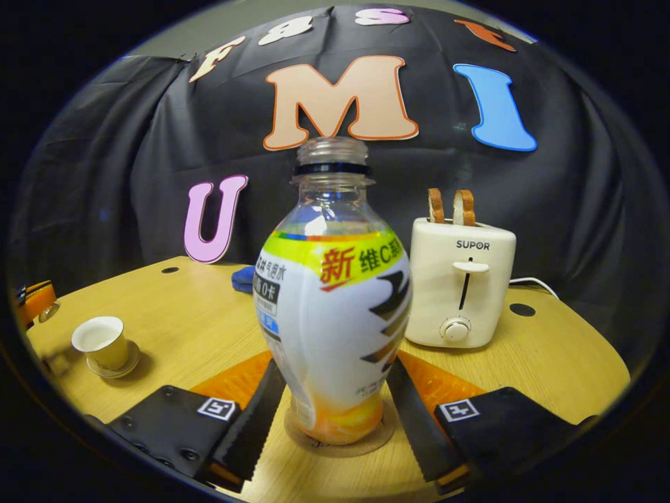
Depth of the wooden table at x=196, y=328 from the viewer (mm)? It's 268 millimeters away.
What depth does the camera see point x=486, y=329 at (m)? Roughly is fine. Estimated at 0.20 meters.
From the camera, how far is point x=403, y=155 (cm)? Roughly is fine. Somewhere near 40 centimeters.
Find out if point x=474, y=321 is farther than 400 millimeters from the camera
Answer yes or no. No.
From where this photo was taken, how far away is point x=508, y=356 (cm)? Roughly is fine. Somewhere near 18 centimeters.
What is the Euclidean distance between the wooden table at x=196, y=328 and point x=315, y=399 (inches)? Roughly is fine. roughly 11 inches
